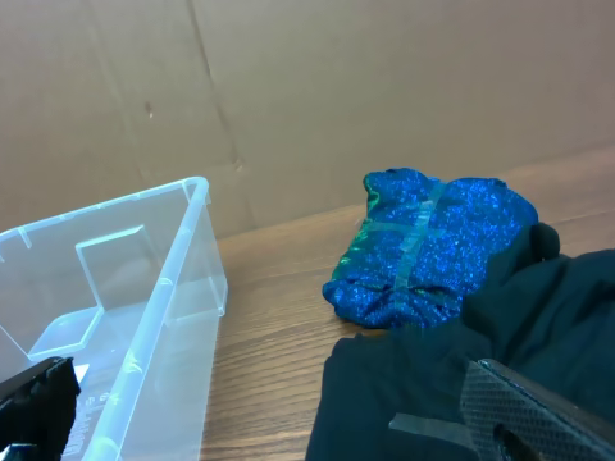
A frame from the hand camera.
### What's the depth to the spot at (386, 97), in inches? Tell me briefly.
23.0 in from the camera.

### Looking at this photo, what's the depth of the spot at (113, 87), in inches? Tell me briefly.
About 22.1 in from the camera.

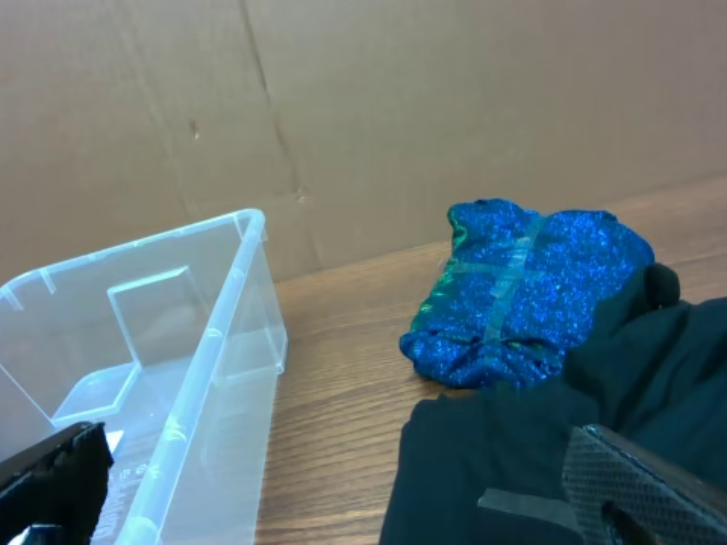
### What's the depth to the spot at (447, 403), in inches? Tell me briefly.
13.3 in from the camera.

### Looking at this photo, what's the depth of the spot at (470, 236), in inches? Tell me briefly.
About 19.0 in from the camera.

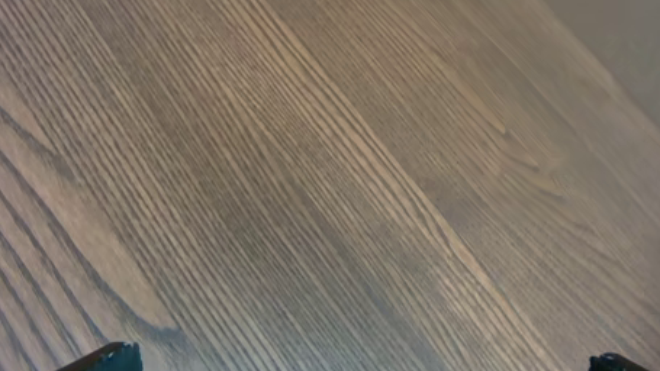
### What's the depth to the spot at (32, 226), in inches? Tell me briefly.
7.4 in from the camera.

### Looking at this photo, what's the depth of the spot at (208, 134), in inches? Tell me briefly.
About 9.6 in from the camera.

